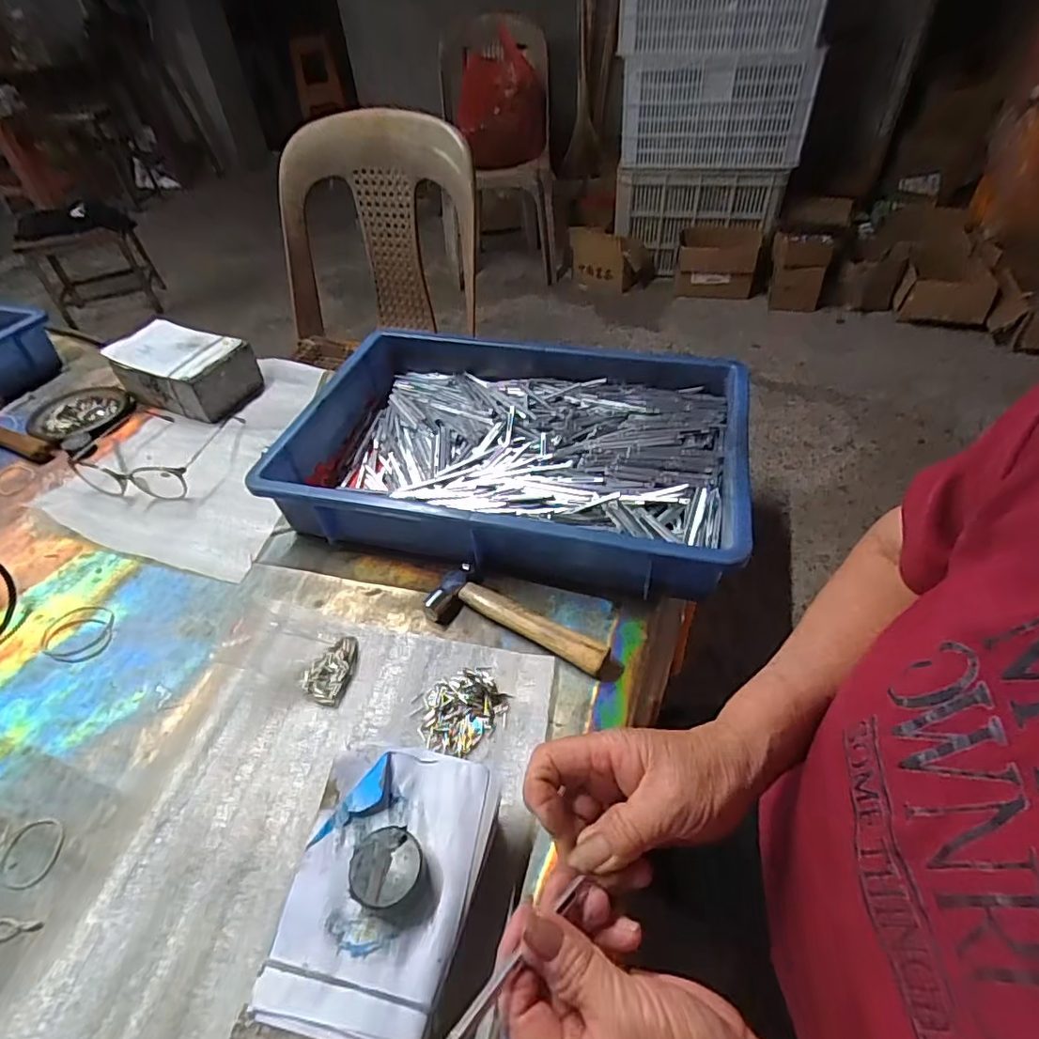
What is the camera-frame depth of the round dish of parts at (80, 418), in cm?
71.0
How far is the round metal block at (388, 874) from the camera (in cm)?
30.3
